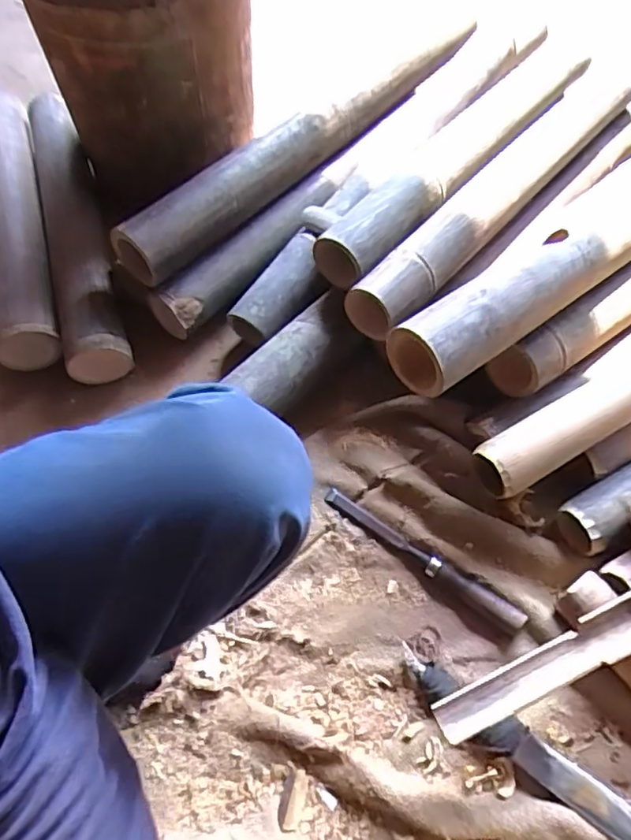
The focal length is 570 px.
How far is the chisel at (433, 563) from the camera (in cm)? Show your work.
Edges: (324, 497), (525, 627)
Actual size: about 25.9 cm
Apparent size = sqrt((525 - 324)^2 + (627 - 497)^2) = 239 px
Distance from the camera = focal length * actual size / apparent size = 570 * 25.9 / 239 = 61.8 cm
